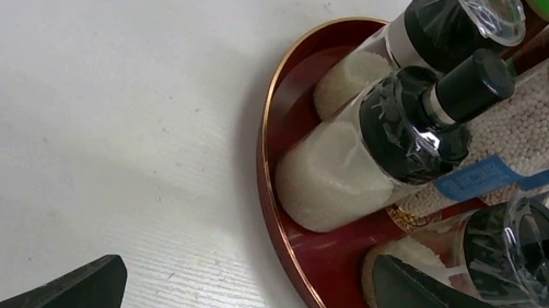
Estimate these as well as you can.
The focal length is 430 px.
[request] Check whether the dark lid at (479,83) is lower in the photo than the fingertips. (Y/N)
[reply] N
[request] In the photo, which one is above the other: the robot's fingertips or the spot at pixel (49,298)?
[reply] the robot's fingertips
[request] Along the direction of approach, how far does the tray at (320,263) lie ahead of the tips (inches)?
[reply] 3.0
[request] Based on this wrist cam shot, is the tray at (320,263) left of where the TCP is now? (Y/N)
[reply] N
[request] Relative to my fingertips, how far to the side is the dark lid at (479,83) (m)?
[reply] right: 0.096
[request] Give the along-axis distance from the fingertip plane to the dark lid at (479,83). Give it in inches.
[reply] 2.9
